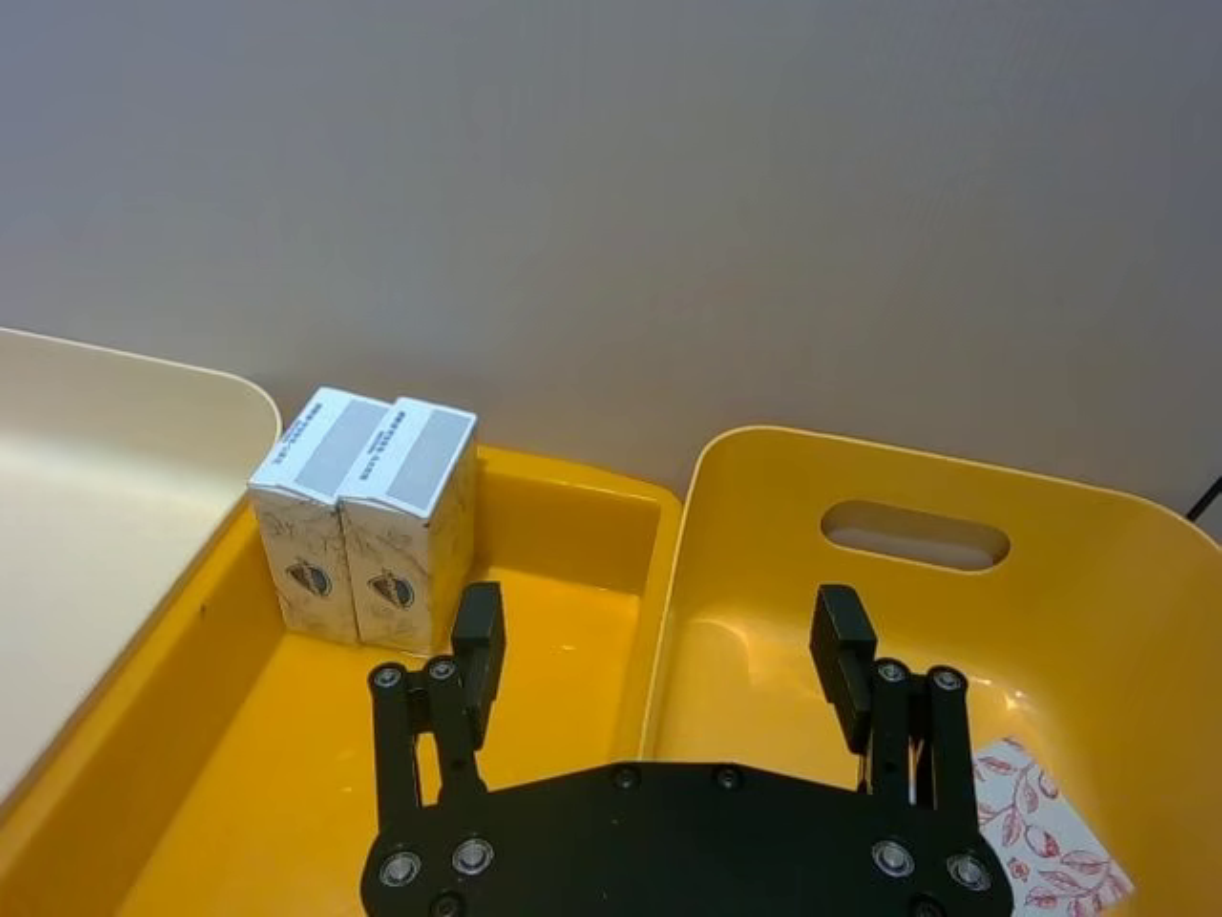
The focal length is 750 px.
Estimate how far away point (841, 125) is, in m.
0.229
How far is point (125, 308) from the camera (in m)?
0.346
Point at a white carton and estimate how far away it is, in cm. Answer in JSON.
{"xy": [294, 486], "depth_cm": 27.7}
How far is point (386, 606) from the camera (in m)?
0.314
